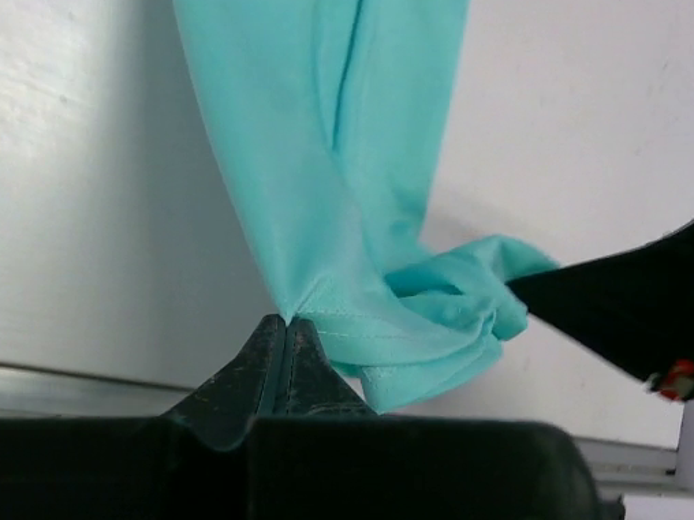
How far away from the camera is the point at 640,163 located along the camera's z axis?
1.919ft

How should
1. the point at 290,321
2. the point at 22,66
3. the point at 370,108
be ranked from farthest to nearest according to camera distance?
1. the point at 370,108
2. the point at 22,66
3. the point at 290,321

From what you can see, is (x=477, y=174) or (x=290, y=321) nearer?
(x=290, y=321)

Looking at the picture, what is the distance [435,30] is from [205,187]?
0.697 feet

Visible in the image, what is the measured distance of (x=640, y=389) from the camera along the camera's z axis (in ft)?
1.982

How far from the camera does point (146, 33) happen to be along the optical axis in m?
0.286

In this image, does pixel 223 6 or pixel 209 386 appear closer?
pixel 209 386

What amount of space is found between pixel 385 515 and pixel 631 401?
2.151 feet

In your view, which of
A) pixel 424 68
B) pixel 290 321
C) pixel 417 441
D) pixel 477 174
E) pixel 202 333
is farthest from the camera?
pixel 477 174

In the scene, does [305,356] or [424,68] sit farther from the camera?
[424,68]

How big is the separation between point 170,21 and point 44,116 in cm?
8.8

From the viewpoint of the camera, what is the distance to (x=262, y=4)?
0.971 ft

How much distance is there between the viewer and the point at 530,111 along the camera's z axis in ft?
1.564

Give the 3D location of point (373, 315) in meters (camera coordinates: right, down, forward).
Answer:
(0.008, 0.017, 0.167)

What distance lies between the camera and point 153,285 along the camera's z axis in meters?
0.292

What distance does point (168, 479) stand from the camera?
41 mm

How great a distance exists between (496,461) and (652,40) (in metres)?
0.685

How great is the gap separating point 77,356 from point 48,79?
142 millimetres

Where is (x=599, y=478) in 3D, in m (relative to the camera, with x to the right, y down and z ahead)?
(0.262, 0.228, 0.570)

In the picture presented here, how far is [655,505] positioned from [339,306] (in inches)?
25.38

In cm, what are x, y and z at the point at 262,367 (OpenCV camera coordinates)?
(-1.6, 2.1, 10.2)

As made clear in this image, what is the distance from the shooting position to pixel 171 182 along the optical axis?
0.972ft

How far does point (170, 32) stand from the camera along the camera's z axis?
293mm
